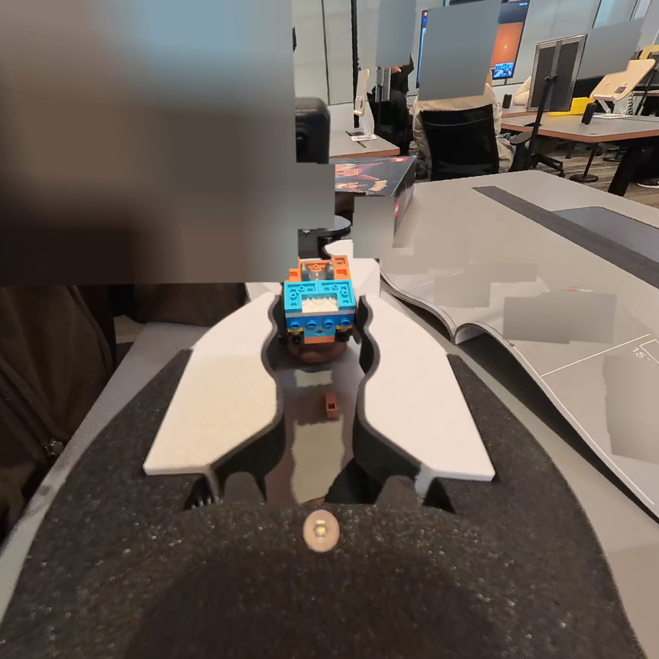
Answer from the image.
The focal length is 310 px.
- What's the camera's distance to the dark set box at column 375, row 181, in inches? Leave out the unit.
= 19.3
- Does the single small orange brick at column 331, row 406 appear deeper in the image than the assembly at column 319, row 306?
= Yes
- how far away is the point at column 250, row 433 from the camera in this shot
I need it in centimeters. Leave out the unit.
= 7.0
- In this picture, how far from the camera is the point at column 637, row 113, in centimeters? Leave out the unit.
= 365.1
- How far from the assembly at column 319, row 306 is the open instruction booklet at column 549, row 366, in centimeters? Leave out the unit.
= 18.9
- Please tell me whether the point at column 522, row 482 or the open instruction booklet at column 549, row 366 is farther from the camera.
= open instruction booklet at column 549, row 366
